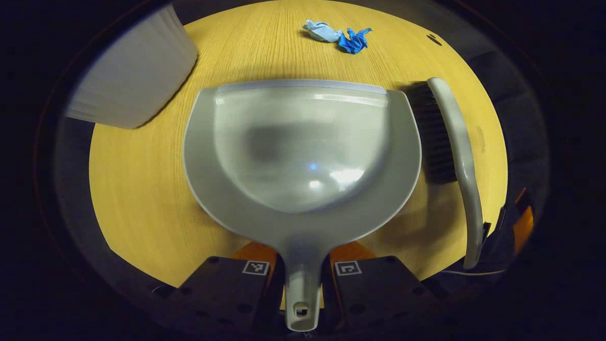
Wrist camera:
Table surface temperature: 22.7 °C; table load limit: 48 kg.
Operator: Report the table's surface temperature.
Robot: 22.7 °C
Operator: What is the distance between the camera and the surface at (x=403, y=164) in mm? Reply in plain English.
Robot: Estimated at 132 millimeters.
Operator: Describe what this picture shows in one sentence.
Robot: A wrist or gripper camera looks down at a wooden table with a grey dustpan in front of the gripper, a brush on the right, crumpled blue scraps at the top and part of a pale container on the left.
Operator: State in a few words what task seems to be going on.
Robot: Sweeping up scraps from a table
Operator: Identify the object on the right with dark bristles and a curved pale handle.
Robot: It is a hand brush.
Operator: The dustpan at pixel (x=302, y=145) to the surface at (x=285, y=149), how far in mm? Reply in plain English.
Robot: approx 16 millimeters
